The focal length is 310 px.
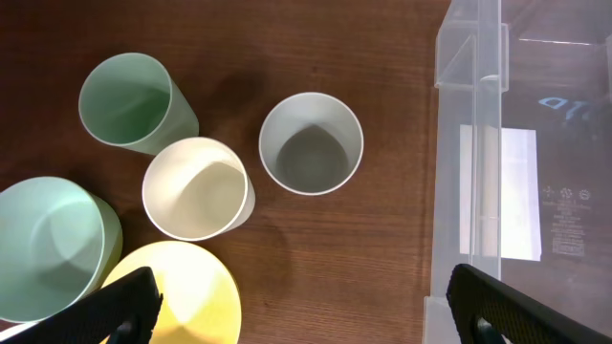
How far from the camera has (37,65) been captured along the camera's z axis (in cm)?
35.1

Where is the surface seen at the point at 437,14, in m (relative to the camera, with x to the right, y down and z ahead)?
(0.143, -0.174, 0.338)

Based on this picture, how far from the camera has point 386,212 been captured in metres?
0.298

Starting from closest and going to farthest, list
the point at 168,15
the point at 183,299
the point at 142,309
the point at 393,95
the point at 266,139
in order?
the point at 142,309
the point at 266,139
the point at 183,299
the point at 393,95
the point at 168,15

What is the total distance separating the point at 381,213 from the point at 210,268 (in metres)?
0.169

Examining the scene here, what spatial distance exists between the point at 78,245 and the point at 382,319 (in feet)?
0.987

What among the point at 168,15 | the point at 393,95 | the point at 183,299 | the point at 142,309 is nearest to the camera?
the point at 142,309

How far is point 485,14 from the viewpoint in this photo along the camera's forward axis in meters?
0.186

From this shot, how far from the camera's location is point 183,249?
26.0cm

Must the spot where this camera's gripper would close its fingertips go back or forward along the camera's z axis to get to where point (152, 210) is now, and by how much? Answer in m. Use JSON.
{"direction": "forward", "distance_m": 0.133}

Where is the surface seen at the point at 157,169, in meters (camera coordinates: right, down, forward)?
(-0.114, -0.003, 0.236)

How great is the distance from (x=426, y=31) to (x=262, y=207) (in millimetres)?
258

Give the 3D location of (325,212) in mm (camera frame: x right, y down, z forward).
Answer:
(18, 38, 301)

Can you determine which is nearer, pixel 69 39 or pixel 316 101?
pixel 316 101

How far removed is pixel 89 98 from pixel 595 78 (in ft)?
1.538

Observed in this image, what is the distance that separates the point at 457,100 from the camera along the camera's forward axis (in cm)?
31.5

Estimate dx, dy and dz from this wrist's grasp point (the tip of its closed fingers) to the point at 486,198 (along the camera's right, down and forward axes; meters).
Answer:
(0.100, -0.020, 0.076)

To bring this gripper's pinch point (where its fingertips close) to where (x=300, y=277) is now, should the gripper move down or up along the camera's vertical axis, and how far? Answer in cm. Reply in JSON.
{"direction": "down", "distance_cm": 6.4}

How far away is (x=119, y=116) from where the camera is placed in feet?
0.925

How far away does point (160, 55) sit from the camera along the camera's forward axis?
34.6 cm

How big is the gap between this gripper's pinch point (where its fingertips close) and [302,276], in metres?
0.205

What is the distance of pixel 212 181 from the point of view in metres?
0.307

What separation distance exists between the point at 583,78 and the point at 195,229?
39.8cm

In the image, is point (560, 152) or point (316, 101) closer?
point (316, 101)

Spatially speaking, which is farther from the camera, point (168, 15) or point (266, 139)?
point (168, 15)

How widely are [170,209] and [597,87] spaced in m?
0.419

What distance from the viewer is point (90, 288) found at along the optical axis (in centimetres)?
25.7
